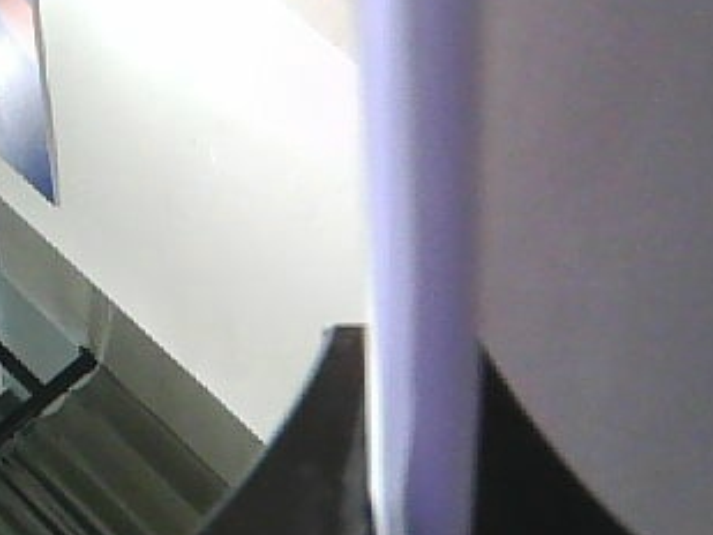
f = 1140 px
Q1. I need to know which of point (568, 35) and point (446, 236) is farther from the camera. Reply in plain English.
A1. Point (568, 35) sits farther back.

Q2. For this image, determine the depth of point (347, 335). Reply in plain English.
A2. 0.114 meters or so.

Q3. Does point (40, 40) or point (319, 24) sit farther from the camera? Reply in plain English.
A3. That would be point (40, 40).

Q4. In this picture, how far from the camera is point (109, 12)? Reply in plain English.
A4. It's roughly 1.176 meters from the lens.

